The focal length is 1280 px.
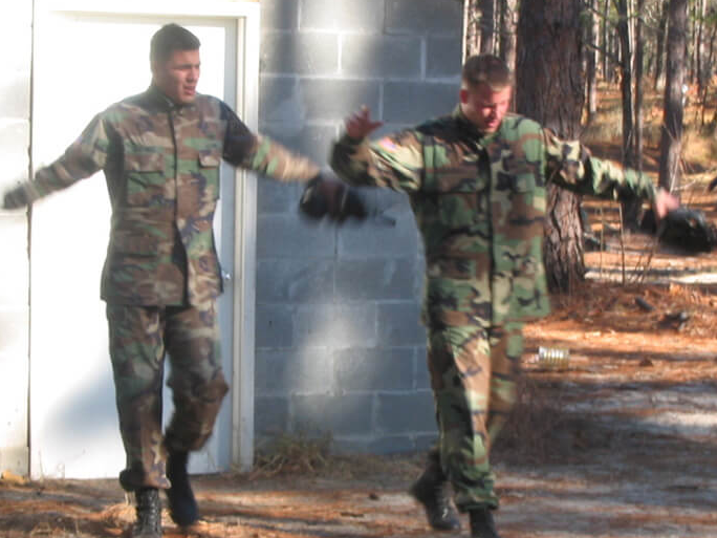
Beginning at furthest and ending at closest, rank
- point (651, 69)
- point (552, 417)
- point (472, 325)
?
point (651, 69), point (552, 417), point (472, 325)

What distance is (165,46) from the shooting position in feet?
16.9

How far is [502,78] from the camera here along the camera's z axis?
16.5 ft

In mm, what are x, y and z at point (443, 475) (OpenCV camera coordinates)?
(370, 896, 5568)

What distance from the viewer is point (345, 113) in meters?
7.38

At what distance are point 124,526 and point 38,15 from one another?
282 centimetres

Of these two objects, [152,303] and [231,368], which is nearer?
[152,303]

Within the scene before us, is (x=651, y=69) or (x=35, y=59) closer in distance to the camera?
(x=35, y=59)

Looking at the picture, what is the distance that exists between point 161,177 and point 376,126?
0.91 m

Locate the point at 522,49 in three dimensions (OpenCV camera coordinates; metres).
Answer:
(1.79, -2.39, 13.98)

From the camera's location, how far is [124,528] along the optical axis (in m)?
5.74

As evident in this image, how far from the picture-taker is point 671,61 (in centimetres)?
2465

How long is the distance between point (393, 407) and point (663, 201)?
274cm

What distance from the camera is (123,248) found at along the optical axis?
517 centimetres

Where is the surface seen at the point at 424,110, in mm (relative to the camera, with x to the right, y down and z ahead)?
(383, -927, 7485)

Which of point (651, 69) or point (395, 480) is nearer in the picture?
point (395, 480)

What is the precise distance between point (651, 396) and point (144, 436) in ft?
17.5

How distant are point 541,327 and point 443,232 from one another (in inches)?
320

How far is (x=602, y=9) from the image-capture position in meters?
54.8

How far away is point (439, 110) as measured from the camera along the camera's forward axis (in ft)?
24.7

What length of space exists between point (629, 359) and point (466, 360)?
646 cm

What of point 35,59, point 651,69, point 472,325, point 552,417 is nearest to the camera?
point 472,325

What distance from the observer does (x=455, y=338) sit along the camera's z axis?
201 inches
